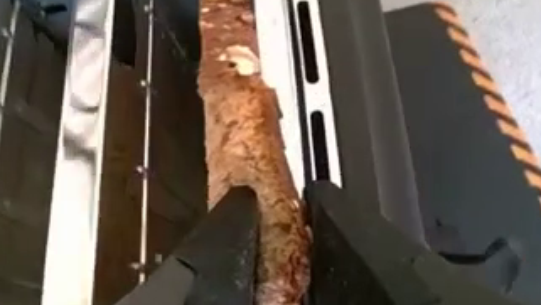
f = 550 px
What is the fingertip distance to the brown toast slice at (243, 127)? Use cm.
Around 1.9cm.
